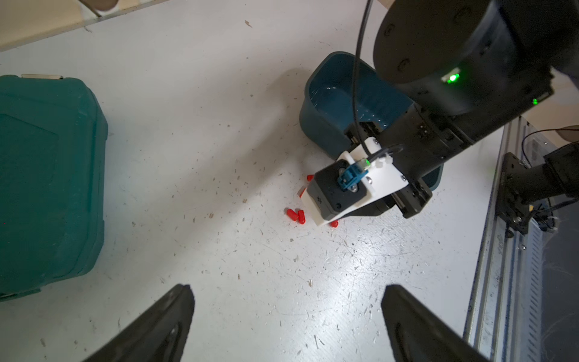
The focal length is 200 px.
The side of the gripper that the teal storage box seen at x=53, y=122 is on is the left.
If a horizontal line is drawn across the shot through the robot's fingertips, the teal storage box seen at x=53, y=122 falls above it.
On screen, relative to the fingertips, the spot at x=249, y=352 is lower.
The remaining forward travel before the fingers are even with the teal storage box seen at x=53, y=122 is 13.1 centimetres.
